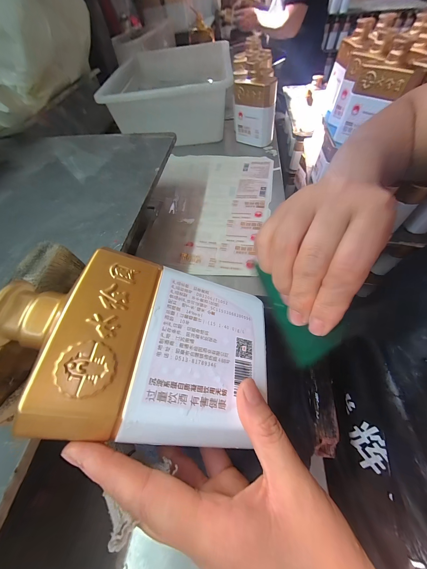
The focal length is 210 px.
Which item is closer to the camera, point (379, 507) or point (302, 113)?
point (379, 507)

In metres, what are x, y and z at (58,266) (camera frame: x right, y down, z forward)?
(-0.114, -0.013, 0.152)

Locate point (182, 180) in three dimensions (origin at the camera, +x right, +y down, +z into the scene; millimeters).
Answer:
(-79, -267, 531)

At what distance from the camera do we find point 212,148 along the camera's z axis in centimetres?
68.3

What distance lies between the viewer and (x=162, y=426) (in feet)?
0.366

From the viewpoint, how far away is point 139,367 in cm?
11.7

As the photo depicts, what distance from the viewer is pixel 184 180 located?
0.534 metres

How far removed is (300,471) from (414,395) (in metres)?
0.118

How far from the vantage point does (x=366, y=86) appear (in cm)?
43.2

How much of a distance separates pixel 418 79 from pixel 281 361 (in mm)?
594

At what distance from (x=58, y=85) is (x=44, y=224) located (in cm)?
55.1

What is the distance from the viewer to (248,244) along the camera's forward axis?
0.407 meters

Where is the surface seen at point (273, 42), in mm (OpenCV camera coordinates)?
(423, -1694, 1444)

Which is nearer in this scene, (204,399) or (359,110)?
(204,399)

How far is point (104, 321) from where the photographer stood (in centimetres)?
11.8

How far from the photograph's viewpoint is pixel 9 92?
457 mm

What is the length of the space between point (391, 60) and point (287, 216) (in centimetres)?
54.8

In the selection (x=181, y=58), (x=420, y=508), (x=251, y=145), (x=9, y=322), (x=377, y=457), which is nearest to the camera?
(x=9, y=322)

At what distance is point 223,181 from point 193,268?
0.948 ft

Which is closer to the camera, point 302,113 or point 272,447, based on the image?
point 272,447

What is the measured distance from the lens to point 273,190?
490mm

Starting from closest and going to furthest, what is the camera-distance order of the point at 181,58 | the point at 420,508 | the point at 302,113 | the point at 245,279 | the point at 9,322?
the point at 9,322 → the point at 420,508 → the point at 245,279 → the point at 181,58 → the point at 302,113

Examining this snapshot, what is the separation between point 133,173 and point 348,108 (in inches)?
20.13
